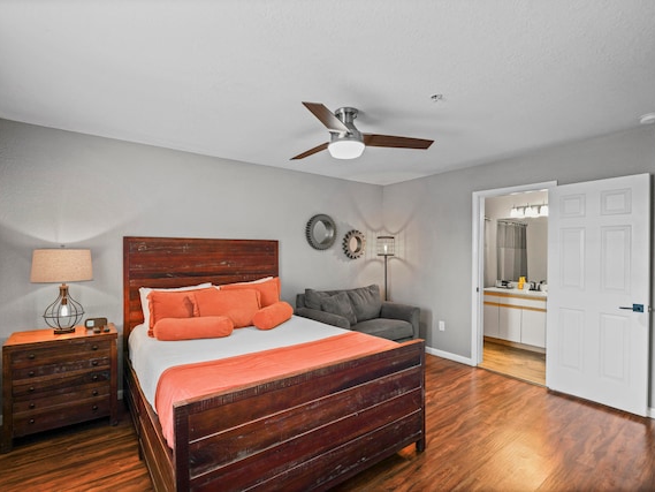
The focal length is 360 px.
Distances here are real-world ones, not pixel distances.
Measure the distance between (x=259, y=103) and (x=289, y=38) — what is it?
0.83 meters

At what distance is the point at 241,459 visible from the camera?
1684mm

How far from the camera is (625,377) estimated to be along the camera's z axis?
3.18 m

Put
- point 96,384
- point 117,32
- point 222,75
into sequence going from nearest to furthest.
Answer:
point 117,32 → point 222,75 → point 96,384

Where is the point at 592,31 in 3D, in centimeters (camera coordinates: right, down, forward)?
(125, -101, 171)

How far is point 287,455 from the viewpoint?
1.84 m

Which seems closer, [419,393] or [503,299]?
[419,393]

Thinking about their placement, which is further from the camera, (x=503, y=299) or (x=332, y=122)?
(x=503, y=299)

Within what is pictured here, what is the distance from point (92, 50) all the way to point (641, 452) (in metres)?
4.32

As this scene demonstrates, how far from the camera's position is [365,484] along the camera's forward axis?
2170mm

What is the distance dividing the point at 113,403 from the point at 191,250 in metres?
1.53

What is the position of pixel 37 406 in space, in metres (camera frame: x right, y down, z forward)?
(-2.12, 1.17, 2.55)

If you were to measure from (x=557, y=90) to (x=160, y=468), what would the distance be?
3.21 meters

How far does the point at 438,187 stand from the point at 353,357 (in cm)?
329

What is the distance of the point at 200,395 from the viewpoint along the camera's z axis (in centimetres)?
170

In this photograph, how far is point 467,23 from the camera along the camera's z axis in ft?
5.44

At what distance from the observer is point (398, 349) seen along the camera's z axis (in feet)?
7.92

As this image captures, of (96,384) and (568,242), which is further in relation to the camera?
(568,242)

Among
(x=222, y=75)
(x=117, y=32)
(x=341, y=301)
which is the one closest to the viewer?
(x=117, y=32)

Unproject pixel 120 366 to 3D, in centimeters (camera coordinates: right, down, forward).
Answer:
(-195, 114, 331)

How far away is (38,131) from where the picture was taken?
2.94m

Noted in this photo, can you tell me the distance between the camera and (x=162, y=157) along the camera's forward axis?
358 cm

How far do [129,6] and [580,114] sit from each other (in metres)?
3.04
